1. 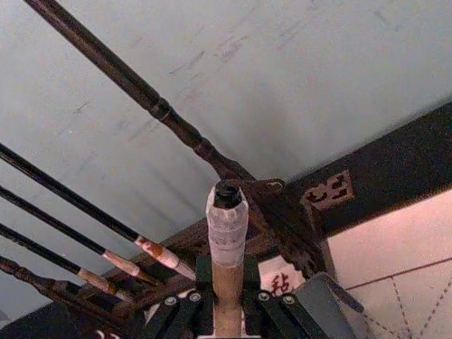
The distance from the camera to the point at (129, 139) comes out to 38.9 cm.
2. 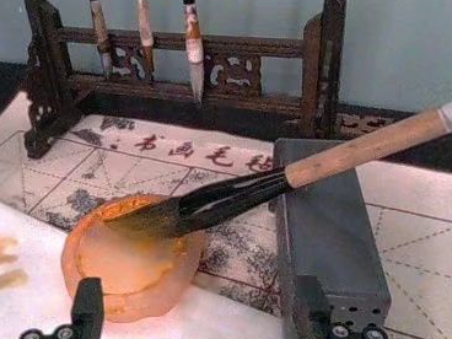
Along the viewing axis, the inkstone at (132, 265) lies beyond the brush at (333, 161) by 5.1 cm.
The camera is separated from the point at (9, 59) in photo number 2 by 63.9 cm.
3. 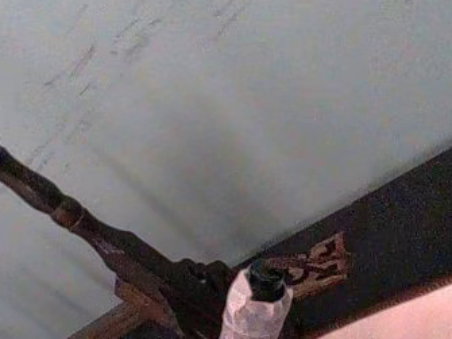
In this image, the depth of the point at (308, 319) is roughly 31.2 cm.
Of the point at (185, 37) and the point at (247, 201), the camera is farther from the point at (247, 201).
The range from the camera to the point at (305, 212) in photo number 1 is 33.7 cm.
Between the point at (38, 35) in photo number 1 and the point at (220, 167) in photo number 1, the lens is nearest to the point at (220, 167) in photo number 1.
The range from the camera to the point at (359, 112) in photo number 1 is 35.1 cm.
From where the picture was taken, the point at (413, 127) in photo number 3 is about 32.3 cm away.
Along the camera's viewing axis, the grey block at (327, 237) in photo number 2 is 24.9 cm out.
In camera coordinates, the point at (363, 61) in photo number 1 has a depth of 31.5 cm.
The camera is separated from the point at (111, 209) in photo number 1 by 47.9 cm.
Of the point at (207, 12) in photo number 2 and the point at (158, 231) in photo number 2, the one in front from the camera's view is the point at (158, 231) in photo number 2.
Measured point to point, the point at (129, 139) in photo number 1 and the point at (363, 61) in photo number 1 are 24.9 cm apart.
